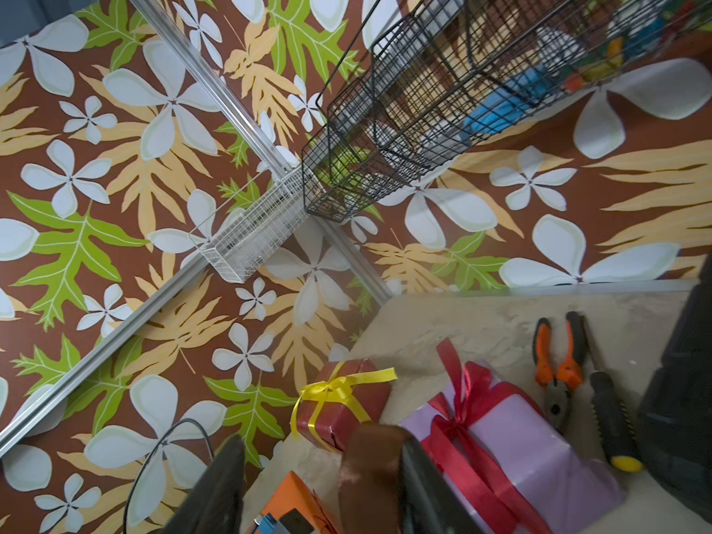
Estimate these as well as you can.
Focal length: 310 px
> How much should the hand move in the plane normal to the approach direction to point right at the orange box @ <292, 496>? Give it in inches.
The sideways and vertical offset from the gripper's axis to the orange box @ <292, 496> is 1.4 in left and 14.0 in down.
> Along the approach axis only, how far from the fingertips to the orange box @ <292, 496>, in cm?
The orange box @ <292, 496> is 19.0 cm ahead.
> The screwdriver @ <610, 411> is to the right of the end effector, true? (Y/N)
Y.
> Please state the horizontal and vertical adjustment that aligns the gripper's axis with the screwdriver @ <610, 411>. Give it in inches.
Aligning the claw with the screwdriver @ <610, 411> in the gripper's own frame takes 10.5 in right and 5.6 in down.
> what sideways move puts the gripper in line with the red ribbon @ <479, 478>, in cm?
13.5 cm right or so.
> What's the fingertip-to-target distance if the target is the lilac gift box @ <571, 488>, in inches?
Estimated at 10.8 in.
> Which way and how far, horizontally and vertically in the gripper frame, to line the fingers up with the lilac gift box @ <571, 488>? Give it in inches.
It's 7.9 in right and 6.5 in down in the gripper's frame.
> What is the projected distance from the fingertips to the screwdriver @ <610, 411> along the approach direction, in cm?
Something like 13.9 cm.
